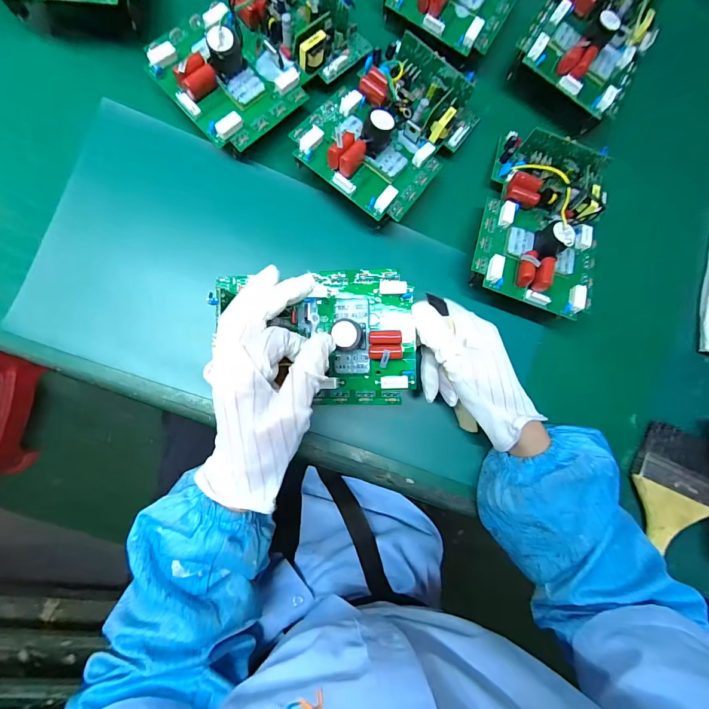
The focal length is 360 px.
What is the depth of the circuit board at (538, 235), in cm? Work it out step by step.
Endpoints: (562, 137), (526, 305)
True size ≈ 15.9 cm
Apparent size = √((562 - 526)² + (305 - 137)²) = 172 px
Distance from the camera = focal length × true size / apparent size = 360 × 15.9 / 172 = 33.3 cm
